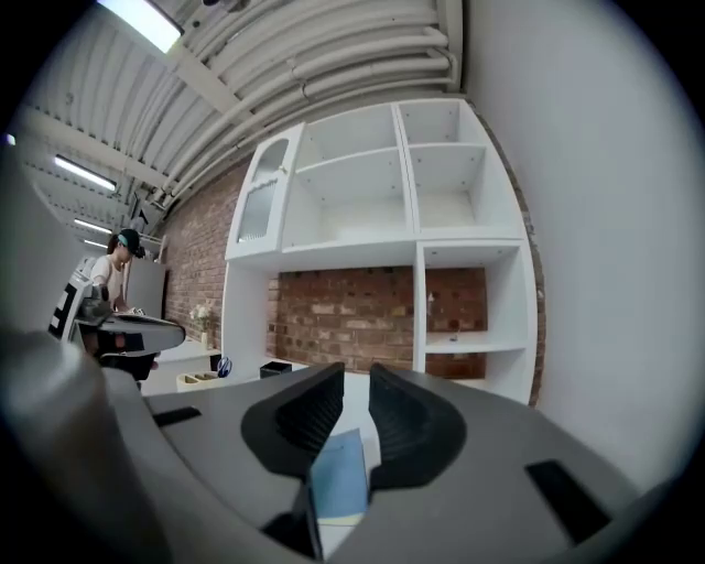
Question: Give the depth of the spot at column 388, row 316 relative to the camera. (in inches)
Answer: 26.0 in

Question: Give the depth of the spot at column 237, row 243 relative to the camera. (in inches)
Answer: 21.5 in

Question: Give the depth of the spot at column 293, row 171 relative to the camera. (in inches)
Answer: 20.9 in

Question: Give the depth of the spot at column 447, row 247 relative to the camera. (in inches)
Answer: 14.3 in

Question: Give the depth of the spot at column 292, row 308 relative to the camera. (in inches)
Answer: 31.6 in

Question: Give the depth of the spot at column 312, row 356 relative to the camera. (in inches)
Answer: 28.8 in

